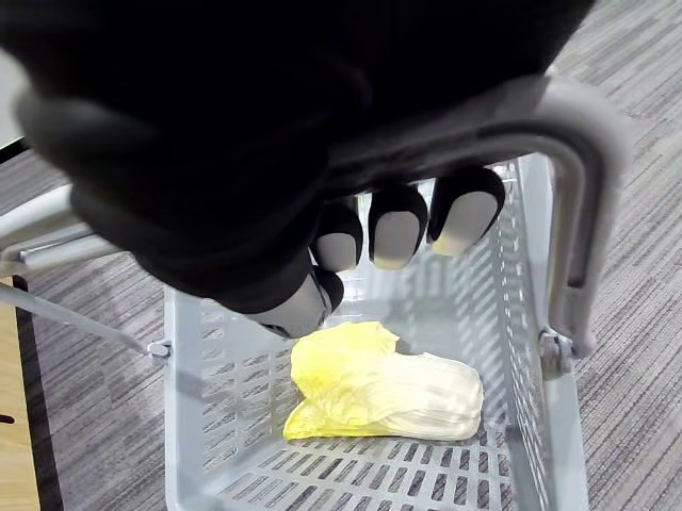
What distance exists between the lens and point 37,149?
0.046 metres

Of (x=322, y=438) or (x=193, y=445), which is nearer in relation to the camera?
(x=193, y=445)

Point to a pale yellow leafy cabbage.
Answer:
[388,388]

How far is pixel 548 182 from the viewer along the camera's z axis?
156 mm

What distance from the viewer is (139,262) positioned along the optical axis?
0.214ft

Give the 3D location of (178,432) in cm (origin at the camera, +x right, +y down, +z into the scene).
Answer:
(-11.0, 11.7, 22.9)

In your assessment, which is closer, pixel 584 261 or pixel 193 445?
pixel 584 261

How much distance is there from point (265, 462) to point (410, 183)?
281 millimetres

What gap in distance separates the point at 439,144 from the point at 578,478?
5.84 inches

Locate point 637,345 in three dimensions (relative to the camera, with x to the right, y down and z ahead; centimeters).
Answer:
(40.4, 10.2, 42.1)

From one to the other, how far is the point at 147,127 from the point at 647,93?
94.9 centimetres

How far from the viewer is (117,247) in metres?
0.061

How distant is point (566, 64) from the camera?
735mm

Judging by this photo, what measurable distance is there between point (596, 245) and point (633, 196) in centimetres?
63.9

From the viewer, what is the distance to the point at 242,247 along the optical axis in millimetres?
63

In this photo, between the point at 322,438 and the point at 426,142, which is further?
the point at 322,438

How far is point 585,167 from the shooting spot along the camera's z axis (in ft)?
0.197

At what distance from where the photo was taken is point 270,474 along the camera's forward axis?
0.858ft
